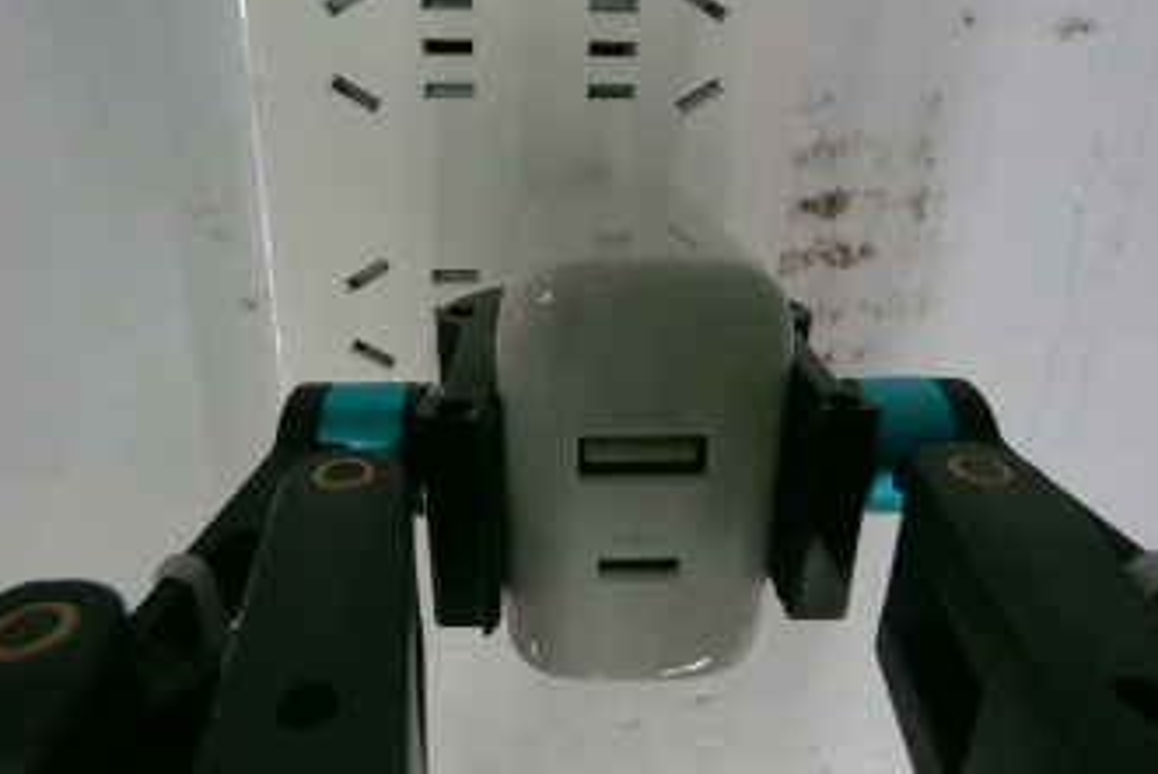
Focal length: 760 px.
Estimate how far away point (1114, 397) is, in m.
0.183
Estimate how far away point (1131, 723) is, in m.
0.047
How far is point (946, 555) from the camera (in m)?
0.066
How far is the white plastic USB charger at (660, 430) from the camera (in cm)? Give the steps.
True size ≈ 3.1 cm
Opposite edges: (505, 430), (778, 430)
Apparent size = 778 - 505 = 273 px
Depth = focal length × true size / apparent size = 760 × 3.1 / 273 = 8.6 cm
